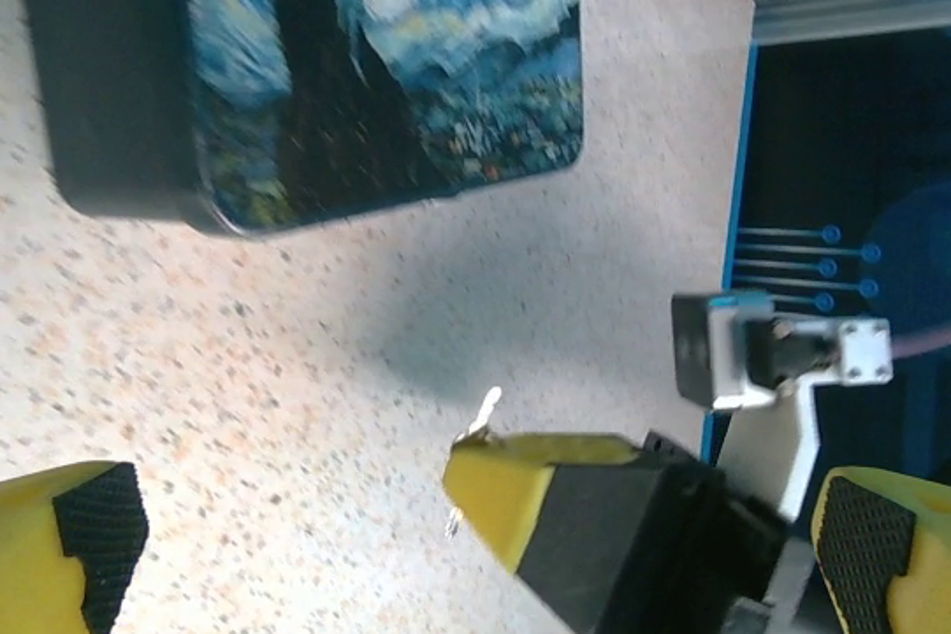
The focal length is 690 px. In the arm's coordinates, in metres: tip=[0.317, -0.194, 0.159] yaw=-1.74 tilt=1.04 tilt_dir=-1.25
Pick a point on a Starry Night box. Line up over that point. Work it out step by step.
Starry Night box: pixel (297, 25)
Going straight down, the gripper lands at: (2, 360)
Error right in the image ≈ 0.033 m
Error up in the image ≈ 0.082 m
Image right, in the arm's axes = (cos(yaw), sin(yaw)) = (cos(-1.74), sin(-1.74)) = (-0.168, -0.986)
Image up, in the arm's axes = (-sin(yaw), cos(yaw)) = (0.986, -0.168)
Move = error right · image right + error up · image up = 0.033 · (-0.168, -0.986) + 0.082 · (0.986, -0.168) = (0.075, -0.046) m
Goal = tip + move = (0.317, -0.194) + (0.075, -0.046) = (0.392, -0.240) m
Distance to move = √(0.075² + (-0.046)²) = 0.088 m
Lined up to begin with (within 0.02 m)? 0.088 ≥ 0.02, so no
